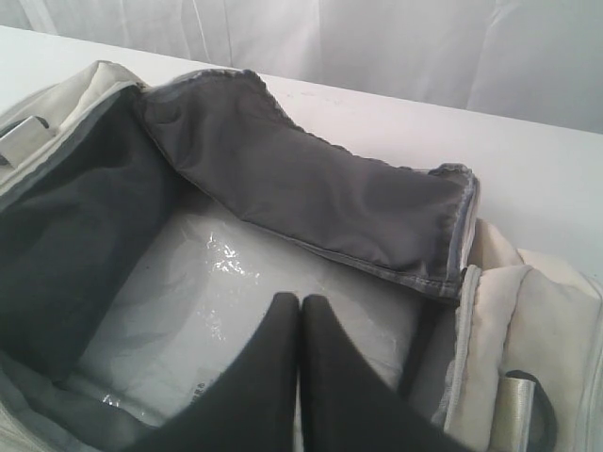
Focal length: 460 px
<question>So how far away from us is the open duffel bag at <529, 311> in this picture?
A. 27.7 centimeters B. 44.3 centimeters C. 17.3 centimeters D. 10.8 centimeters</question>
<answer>A. 27.7 centimeters</answer>
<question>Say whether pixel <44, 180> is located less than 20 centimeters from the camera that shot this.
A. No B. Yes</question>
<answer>A. No</answer>
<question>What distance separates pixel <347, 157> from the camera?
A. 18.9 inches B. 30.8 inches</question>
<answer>A. 18.9 inches</answer>
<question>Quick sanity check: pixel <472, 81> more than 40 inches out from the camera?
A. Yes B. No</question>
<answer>B. No</answer>
